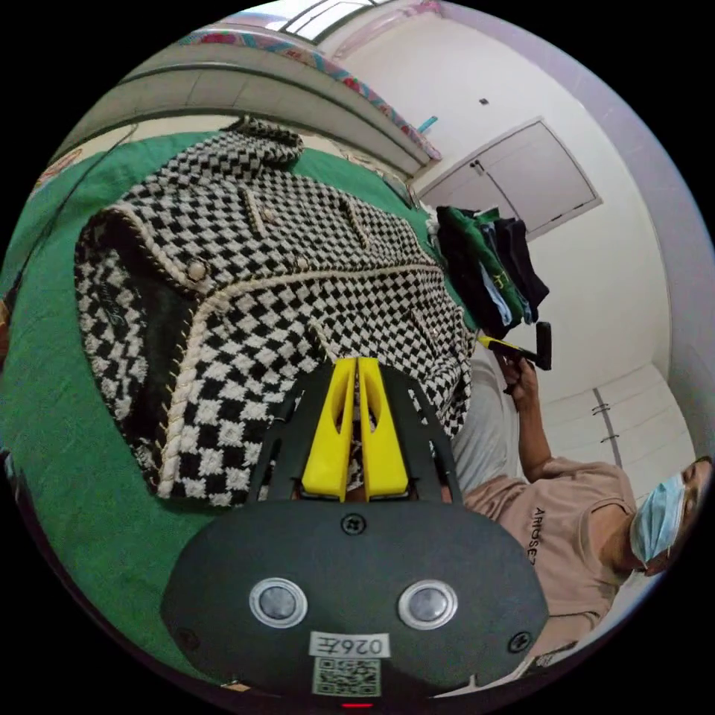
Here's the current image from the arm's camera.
Which of these two is further from the camera: point <188, 252>, point <355, 342>?

point <355, 342>

If I'm looking through this camera, how far away is point <289, 523> (millimeters)? Leave out the unit.

45

Estimate how far from the lens point <465, 308> is. Use millimeters. Leave out the unit.

765

Give me the depth of point <316, 325>. Use millimeters. Leave out the unit.

247

